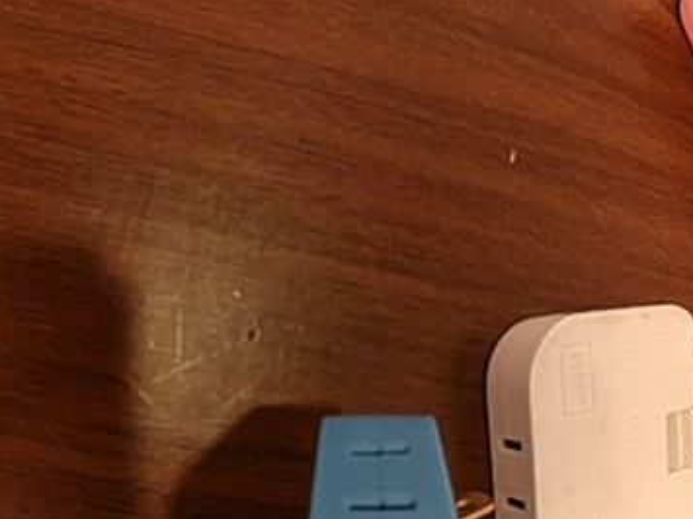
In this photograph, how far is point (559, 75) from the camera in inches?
6.19

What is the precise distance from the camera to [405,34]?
0.468 ft

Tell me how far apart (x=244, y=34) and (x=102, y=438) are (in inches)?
3.28

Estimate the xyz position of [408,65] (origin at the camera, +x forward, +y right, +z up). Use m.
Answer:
(0.142, 0.013, 0.043)

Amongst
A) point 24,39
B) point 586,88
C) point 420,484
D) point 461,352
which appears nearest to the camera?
point 420,484

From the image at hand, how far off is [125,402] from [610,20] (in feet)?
0.51

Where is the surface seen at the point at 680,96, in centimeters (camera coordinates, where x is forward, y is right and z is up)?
(17.4, 9.6, 5.0)

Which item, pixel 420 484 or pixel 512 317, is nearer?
pixel 420 484

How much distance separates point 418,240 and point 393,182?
0.043 ft

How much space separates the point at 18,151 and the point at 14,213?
0.039 ft

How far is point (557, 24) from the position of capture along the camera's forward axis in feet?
0.52

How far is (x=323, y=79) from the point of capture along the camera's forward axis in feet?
0.44

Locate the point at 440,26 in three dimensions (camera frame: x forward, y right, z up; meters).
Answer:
(0.146, 0.021, 0.054)

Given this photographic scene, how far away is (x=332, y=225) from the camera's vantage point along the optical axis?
0.429 ft

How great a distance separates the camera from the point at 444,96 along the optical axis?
0.14m

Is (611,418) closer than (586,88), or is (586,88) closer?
(611,418)

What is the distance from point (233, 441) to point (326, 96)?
7.1 cm

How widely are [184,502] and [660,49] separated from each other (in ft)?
0.56

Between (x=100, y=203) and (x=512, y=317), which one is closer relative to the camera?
(x=100, y=203)

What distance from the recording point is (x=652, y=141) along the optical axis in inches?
6.54

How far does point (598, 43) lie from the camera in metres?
0.16

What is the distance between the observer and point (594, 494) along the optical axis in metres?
0.12

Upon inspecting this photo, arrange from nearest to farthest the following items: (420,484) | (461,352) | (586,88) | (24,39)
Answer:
(420,484)
(24,39)
(461,352)
(586,88)
